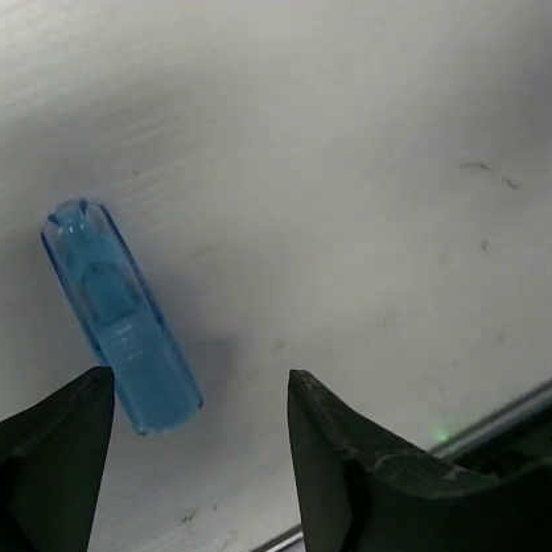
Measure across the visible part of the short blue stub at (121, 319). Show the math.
Actual size: about 8.1 cm
Opposite edges: (62, 203), (175, 425)
Size in pixels = sqrt((175 - 62)^2 + (425 - 203)^2) = 249 px
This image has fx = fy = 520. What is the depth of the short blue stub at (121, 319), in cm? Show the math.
Distance = focal length * actual size / size in pixels = 520 * 8.1 / 249 = 16.9 cm
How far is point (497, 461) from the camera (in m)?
0.278
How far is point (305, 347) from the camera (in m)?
0.206
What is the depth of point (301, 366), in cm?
21.0
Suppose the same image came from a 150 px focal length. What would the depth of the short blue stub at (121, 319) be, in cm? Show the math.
Distance = focal length * actual size / size in pixels = 150 * 8.1 / 249 = 4.9 cm
